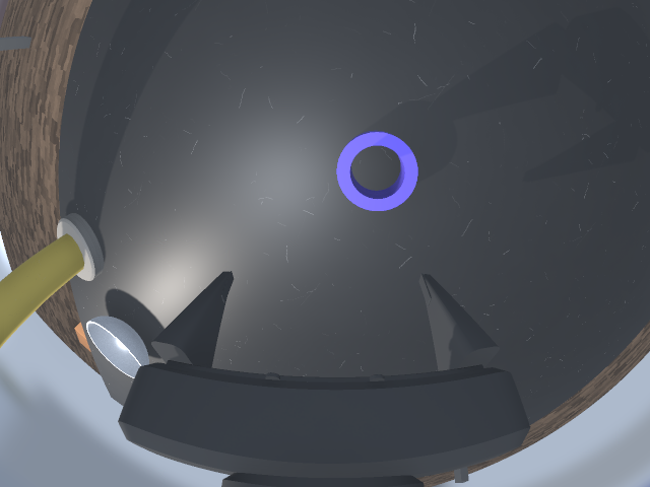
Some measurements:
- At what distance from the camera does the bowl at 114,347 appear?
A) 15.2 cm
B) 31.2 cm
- B)
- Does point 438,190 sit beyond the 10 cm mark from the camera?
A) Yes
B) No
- A)
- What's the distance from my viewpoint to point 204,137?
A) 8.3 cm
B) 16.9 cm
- B)
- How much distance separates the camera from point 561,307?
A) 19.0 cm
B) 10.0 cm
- A)
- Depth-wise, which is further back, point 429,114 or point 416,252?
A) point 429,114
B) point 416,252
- B)
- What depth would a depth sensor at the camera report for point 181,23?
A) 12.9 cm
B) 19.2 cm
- A)
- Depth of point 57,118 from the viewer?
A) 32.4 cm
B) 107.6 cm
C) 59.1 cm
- B)
